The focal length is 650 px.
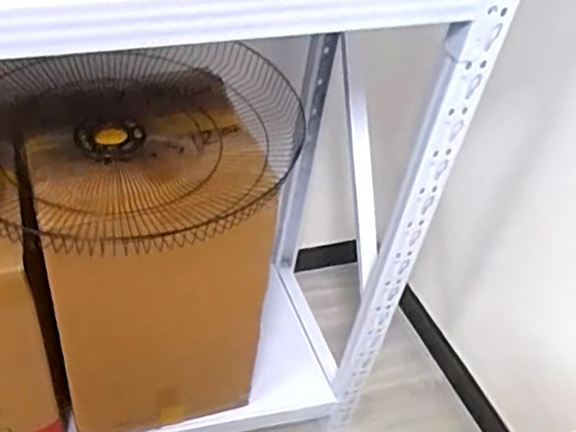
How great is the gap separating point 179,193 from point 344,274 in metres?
0.90

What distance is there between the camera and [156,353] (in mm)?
994

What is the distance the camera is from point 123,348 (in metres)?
0.98

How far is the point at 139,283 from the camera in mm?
907

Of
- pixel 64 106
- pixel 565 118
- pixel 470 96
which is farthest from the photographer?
pixel 565 118

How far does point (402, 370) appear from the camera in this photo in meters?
1.46

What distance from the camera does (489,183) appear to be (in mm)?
1284

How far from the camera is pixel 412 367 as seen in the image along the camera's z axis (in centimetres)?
146.7

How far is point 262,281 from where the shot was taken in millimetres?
927

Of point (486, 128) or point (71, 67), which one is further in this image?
point (486, 128)

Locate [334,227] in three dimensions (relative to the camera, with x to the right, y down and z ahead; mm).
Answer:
(104, 31, 1593)

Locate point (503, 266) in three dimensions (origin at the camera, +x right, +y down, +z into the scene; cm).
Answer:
(40.4, 10.3, 132.3)

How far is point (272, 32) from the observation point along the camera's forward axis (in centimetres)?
66.9

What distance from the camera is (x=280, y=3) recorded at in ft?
2.13

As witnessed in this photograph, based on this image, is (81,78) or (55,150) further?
(81,78)

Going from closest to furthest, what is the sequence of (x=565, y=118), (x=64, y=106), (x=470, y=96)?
(x=470, y=96) < (x=64, y=106) < (x=565, y=118)

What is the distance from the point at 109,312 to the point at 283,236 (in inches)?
21.37

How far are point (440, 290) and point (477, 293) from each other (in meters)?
0.07

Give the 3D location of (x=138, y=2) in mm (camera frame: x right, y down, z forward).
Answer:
(-140, -196, 606)

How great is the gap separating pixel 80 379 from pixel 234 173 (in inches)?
17.79

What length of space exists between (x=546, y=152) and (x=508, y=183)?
0.263 ft

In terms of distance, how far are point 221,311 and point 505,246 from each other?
621mm

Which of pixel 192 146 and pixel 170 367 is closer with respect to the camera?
pixel 192 146
